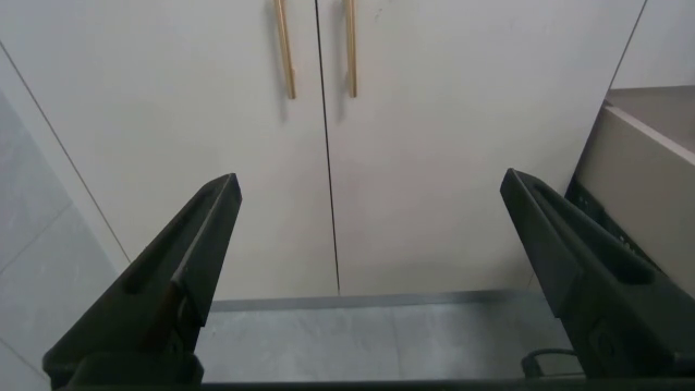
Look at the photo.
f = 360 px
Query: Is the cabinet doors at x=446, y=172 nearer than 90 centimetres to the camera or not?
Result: Yes
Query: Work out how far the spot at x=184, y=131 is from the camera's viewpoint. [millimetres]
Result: It's about 507 millimetres away.
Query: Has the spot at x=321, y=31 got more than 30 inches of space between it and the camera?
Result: No
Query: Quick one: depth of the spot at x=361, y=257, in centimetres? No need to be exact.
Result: About 68 centimetres.
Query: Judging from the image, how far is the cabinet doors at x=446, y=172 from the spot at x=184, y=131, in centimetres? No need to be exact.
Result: My estimate is 39 centimetres.
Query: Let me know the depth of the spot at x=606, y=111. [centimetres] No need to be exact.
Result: Roughly 52 centimetres from the viewpoint.
